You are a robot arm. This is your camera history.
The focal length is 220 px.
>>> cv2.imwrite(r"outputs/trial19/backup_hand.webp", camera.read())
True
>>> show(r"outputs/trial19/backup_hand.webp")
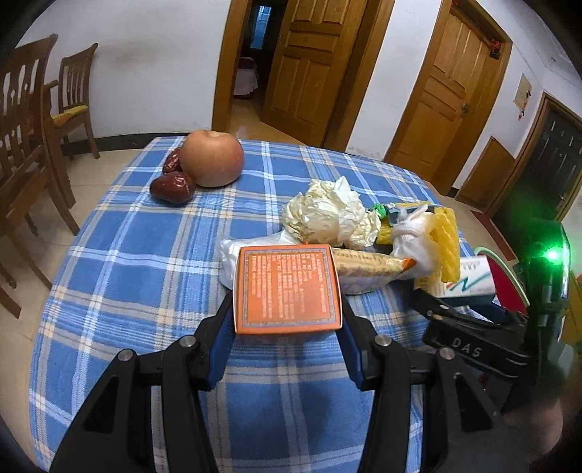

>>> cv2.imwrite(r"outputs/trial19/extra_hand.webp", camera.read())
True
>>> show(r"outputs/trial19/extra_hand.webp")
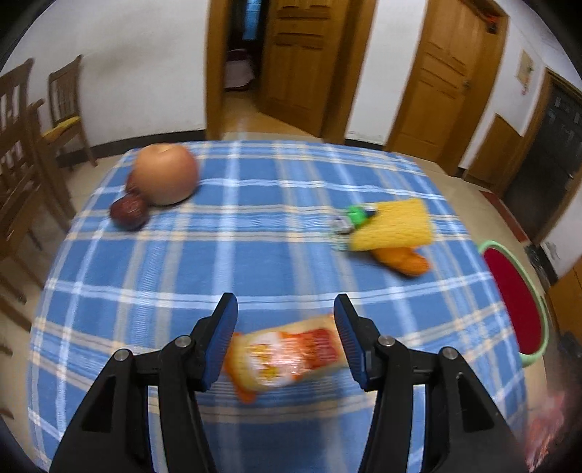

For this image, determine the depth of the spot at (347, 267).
19.6cm
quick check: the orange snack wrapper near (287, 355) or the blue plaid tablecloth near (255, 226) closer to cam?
The orange snack wrapper
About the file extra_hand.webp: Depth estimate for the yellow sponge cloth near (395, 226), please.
18.6cm
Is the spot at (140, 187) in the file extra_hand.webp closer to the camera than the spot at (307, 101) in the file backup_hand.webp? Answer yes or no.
Yes
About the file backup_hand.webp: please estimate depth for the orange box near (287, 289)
10.1cm
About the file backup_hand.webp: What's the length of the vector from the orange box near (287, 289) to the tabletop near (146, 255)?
14.1cm
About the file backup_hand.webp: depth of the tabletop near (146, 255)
16.7cm
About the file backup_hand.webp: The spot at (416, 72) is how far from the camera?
106.1cm
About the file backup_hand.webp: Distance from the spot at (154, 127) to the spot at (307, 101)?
123.8cm
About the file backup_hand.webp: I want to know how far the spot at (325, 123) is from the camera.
161.5cm
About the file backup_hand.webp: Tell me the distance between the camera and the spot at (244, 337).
9.2cm
